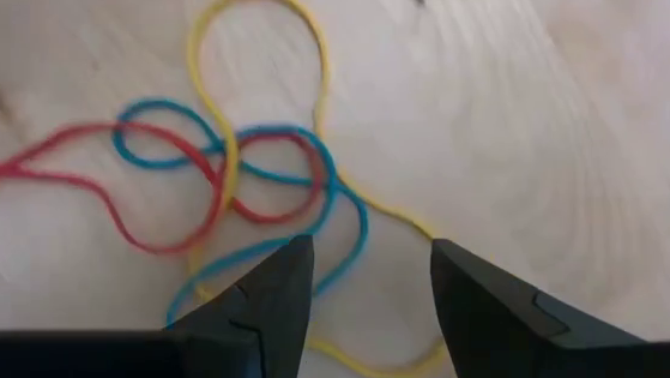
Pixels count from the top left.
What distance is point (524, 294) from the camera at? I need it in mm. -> 72 millimeters
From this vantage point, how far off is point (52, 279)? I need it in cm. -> 11.6 centimeters
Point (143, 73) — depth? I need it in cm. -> 11.8 centimeters
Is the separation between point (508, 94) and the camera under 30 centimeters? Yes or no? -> yes
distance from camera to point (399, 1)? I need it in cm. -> 12.7 centimeters
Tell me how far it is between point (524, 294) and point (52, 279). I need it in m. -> 0.128 meters
